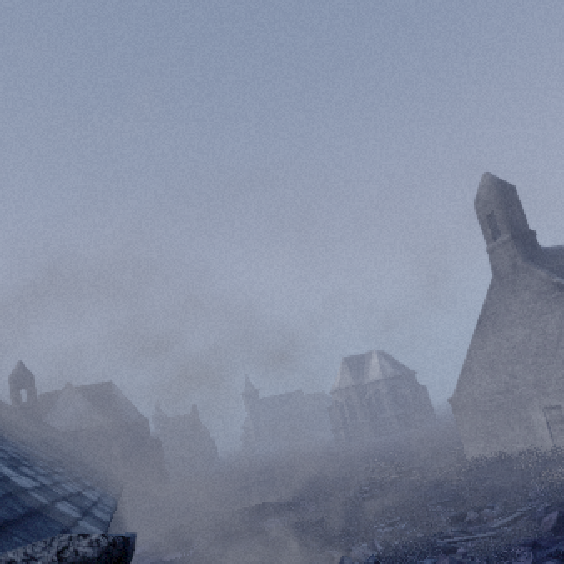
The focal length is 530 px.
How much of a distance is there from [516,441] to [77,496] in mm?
22732

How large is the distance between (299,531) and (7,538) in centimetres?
1550

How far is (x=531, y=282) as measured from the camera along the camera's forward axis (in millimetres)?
23286

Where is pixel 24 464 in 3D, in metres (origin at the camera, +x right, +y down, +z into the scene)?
(-3.84, 2.76, 7.72)

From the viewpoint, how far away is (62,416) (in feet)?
154

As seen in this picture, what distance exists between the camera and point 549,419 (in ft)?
76.4

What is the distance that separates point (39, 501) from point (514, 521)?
1202cm

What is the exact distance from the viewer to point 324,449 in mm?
71684

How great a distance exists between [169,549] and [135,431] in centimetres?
3305

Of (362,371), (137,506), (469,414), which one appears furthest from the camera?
(362,371)

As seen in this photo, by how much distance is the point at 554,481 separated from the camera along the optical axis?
15476 mm

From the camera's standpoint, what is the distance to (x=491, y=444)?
26593mm

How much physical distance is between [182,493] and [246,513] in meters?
31.1

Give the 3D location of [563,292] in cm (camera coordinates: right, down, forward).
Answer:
(1127, 56, 2164)

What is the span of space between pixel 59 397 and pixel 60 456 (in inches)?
1459

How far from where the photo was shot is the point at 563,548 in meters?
9.07

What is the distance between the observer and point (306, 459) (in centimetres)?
5884

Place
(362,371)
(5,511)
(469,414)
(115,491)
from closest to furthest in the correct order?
(5,511), (115,491), (469,414), (362,371)

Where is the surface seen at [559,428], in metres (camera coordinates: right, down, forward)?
(11.96, 6.42, 22.83)

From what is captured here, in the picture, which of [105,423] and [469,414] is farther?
[105,423]

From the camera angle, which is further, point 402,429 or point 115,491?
point 402,429

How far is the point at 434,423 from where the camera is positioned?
7688cm
